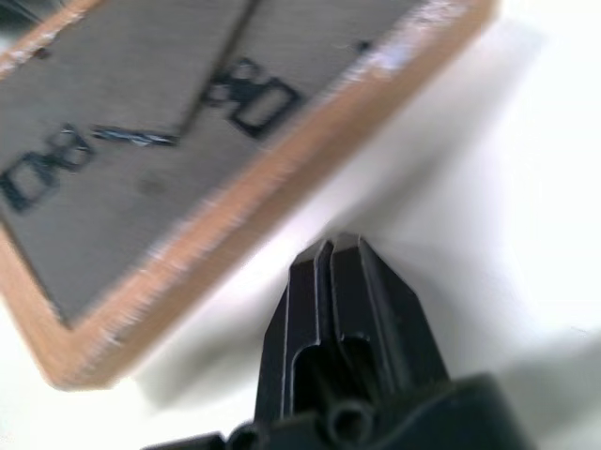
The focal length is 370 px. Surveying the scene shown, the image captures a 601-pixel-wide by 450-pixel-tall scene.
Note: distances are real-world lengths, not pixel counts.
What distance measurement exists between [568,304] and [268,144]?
8.3cm

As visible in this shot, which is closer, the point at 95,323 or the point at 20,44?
the point at 95,323

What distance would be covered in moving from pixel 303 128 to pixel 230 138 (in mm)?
20

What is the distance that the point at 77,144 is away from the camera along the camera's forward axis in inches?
4.28

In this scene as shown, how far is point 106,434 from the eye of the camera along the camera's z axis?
0.102m

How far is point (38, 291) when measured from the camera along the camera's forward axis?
0.093 metres

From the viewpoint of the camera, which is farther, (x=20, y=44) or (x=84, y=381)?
(x=20, y=44)

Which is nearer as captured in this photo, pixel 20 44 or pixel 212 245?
pixel 212 245

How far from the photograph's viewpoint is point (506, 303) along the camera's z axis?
0.296ft

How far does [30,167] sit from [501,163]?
0.139 meters

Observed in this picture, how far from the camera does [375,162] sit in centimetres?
11.0

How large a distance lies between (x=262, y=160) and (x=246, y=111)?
0.056 feet

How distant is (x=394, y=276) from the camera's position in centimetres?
7.6

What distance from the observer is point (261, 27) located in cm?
11.1

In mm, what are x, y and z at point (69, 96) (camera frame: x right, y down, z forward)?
(-76, -43, 122)

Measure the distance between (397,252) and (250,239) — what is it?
4.0 cm

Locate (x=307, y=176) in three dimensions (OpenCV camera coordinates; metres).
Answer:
(0.003, -0.012, 0.096)

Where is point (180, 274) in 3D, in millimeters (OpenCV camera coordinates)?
(-27, 12, 86)

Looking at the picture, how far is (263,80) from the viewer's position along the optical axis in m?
0.101

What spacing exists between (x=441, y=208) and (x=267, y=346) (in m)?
0.062

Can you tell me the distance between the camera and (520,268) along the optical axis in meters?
0.093
